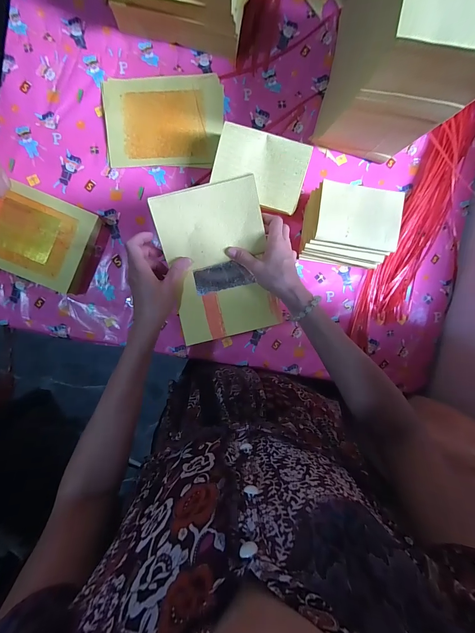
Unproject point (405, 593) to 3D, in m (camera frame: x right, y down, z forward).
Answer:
(0.106, 0.175, 0.184)

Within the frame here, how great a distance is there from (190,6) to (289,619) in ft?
2.531

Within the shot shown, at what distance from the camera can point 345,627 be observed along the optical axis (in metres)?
0.167

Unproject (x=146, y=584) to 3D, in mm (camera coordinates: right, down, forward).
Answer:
(-59, 174, 190)

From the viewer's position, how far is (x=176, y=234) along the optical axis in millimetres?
439

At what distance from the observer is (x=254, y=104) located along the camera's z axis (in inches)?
23.45

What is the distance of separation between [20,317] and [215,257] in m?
0.435

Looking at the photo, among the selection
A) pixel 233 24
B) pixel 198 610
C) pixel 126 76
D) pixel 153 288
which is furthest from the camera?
pixel 126 76

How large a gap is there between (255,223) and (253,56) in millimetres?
407

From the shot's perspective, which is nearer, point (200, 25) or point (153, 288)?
point (153, 288)

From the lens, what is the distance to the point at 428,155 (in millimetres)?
613

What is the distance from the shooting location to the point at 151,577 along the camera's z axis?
0.632 feet

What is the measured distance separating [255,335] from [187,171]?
0.368 meters

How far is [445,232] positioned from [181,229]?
0.576m

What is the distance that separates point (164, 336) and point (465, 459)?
0.561 m

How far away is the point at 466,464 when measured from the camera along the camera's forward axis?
1.436 ft

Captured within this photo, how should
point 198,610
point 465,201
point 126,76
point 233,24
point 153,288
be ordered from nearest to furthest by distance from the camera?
point 198,610 < point 153,288 < point 233,24 < point 126,76 < point 465,201

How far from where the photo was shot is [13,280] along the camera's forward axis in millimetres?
583

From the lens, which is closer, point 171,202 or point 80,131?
point 171,202

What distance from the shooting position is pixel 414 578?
193 mm

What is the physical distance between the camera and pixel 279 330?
636 millimetres

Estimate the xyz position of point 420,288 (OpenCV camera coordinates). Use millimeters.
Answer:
(406, -61, 648)

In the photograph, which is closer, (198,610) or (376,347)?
(198,610)
